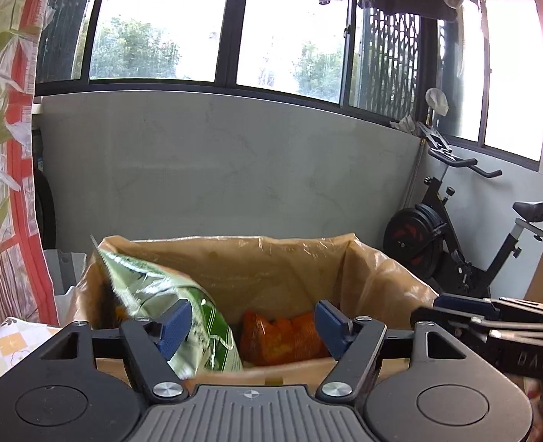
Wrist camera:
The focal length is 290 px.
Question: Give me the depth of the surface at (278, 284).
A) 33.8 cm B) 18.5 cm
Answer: A)

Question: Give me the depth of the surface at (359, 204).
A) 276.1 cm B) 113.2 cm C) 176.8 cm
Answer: C)

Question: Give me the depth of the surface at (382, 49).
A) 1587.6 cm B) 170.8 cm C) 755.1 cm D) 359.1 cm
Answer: B)

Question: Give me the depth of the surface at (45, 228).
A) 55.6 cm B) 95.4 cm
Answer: B)

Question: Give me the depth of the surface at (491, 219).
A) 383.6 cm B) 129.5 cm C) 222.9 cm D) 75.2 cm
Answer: B)

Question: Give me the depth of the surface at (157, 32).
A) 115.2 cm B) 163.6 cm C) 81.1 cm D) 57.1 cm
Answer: A)

